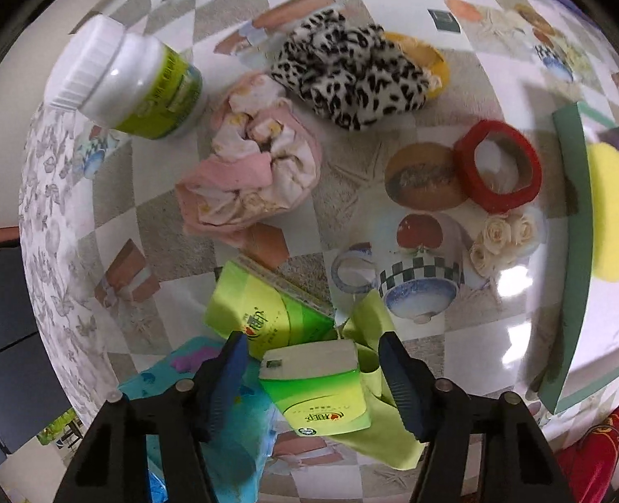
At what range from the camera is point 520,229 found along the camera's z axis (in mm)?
115

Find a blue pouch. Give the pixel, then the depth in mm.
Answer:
(247, 430), 89 mm

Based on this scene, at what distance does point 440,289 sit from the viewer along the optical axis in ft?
0.426

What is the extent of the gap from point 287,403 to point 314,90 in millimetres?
148

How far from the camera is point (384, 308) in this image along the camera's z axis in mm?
129

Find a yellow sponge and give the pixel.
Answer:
[610, 211]

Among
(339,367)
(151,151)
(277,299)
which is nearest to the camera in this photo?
(339,367)

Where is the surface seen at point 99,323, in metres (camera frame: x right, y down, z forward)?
(-0.220, 0.069, 0.186)

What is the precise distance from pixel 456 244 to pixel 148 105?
18.4cm

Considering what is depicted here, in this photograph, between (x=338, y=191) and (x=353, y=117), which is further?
(x=338, y=191)

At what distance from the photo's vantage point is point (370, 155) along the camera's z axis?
12.8cm

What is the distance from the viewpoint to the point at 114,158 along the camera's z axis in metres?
0.159

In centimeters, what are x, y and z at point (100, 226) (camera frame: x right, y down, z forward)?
(-18.8, -2.7, 16.9)

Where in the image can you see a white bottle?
(128, 88)

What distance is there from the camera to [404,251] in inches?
5.15

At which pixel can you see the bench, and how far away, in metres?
(354, 187), 0.132 metres

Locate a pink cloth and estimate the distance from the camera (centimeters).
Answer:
(251, 178), 12.1 centimeters

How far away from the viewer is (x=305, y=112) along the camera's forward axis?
0.428 ft

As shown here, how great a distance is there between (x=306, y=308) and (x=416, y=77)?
4.82 inches

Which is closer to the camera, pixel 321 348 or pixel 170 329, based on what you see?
pixel 321 348

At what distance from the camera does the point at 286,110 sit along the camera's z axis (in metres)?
0.113

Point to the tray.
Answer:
(571,252)

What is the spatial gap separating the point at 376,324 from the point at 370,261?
3.4 centimetres
